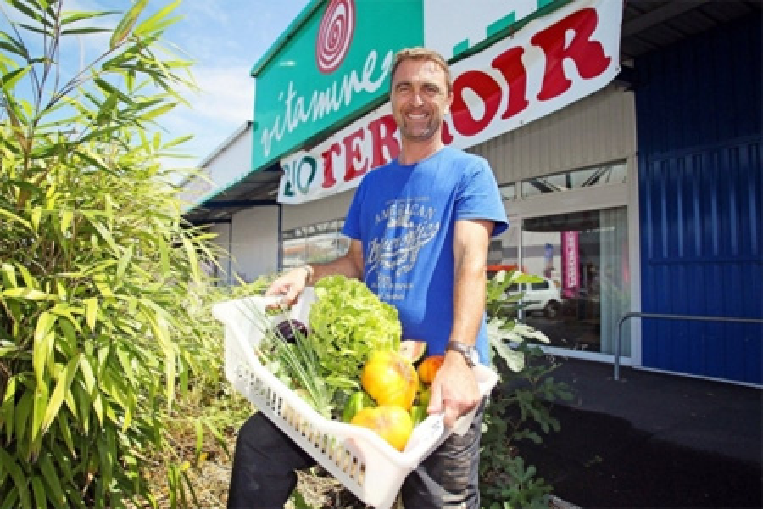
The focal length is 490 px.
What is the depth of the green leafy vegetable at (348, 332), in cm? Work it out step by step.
Opposite edges: (356, 279), (356, 388)
True size ≈ 28.7 cm
Apparent size = 388 − 279 = 109 px
Depth = focal length × true size ÷ apparent size = 490 × 28.7 ÷ 109 = 129.0 cm
